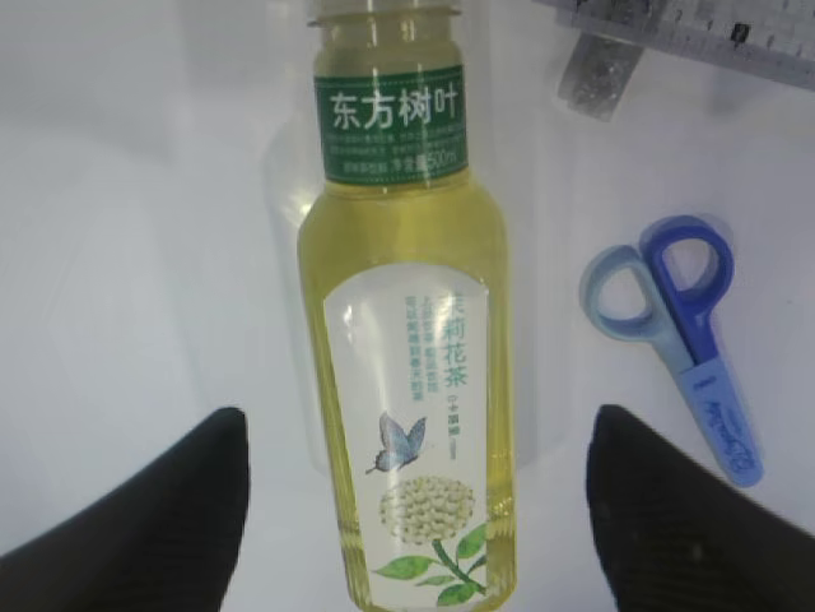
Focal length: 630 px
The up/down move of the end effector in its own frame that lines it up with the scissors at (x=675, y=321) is 0.9 inches down.
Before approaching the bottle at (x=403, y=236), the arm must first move 0.1 inches to the left and 1.1 inches up.
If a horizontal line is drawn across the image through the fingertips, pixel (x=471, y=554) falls below it.
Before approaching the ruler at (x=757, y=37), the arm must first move 4.2 inches to the right and 2.9 inches up.
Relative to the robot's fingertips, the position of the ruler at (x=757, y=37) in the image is higher.
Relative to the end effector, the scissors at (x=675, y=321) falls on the right.
